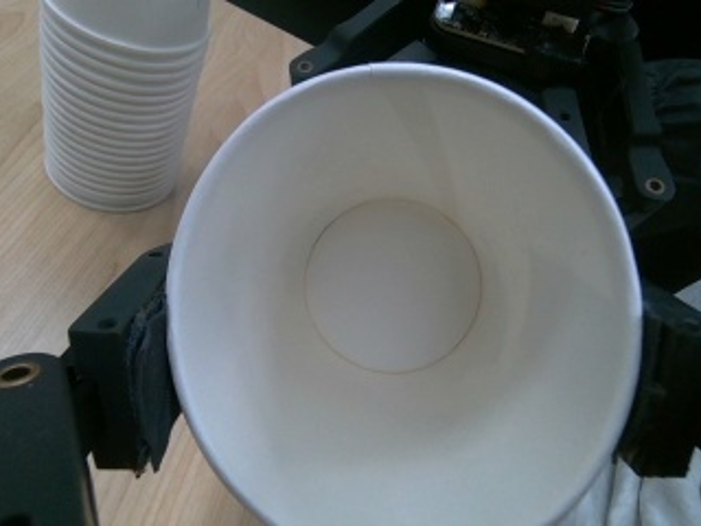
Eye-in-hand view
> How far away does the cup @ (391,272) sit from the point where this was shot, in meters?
Around 0.130 m.
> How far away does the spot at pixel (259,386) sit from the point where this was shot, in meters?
Around 0.091 m.
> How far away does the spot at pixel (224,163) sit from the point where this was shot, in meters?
Around 0.077 m.
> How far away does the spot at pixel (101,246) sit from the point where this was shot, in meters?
Around 0.242 m.
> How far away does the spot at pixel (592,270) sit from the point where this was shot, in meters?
Around 0.082 m.
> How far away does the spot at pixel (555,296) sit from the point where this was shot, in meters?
Around 0.090 m.
